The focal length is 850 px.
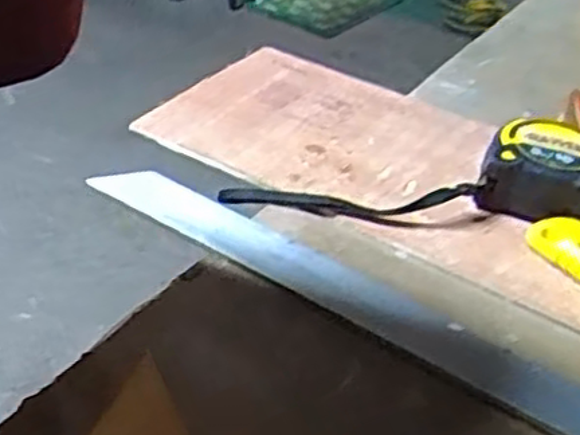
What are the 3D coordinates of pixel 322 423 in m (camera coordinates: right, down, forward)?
(0.015, 0.099, 0.411)

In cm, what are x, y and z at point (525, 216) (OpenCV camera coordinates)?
(13.4, 0.3, 55.3)

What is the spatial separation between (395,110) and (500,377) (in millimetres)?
264

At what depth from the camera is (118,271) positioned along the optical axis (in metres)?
1.770

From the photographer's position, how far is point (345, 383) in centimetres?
43.2

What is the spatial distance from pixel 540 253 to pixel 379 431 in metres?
0.179

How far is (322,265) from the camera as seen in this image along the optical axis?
0.491 m

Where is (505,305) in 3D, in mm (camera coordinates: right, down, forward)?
(114, 51, 504)

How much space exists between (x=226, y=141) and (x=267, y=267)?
0.133m

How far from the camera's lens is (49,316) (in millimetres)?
1662

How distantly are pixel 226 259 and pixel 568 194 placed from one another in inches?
8.29

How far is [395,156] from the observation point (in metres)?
0.610

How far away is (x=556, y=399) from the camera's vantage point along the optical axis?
1.472 ft

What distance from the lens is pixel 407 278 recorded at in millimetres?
511

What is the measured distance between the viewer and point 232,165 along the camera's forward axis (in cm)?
55.9

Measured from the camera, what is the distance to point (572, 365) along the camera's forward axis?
19.09 inches
